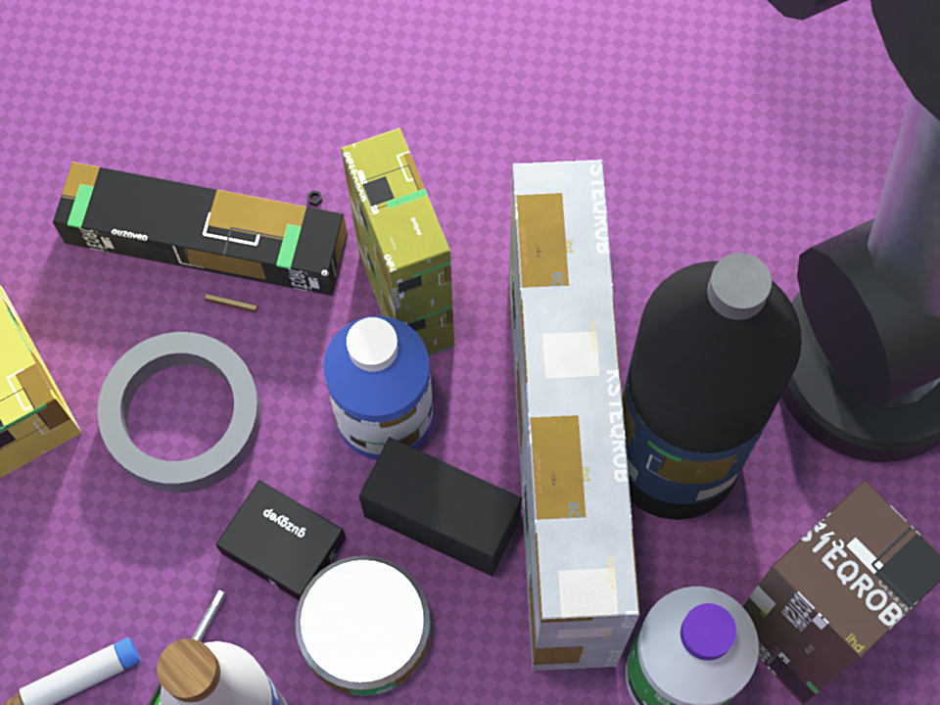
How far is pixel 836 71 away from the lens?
1237 mm

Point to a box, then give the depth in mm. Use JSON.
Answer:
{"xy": [839, 591], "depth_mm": 927}

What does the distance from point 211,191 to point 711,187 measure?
35.2cm

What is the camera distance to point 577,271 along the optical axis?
996 mm

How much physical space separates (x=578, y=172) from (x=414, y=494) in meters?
0.23

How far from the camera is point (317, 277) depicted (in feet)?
3.78

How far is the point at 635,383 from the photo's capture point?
3.148ft

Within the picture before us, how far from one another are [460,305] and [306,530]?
195 mm

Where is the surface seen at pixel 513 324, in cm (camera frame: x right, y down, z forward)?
(2.9, -1.9, 113.5)

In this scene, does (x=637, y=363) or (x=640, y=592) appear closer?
(x=637, y=363)

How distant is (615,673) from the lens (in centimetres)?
108.9

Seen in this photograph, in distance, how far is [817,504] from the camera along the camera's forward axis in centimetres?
112.6

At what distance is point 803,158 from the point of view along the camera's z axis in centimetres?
121.3

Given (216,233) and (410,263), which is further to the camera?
(216,233)

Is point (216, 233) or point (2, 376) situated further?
point (216, 233)

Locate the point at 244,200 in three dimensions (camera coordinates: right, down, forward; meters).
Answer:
(-0.155, -0.105, 1.163)

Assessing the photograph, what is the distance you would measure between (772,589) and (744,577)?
0.15 m

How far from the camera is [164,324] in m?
1.17
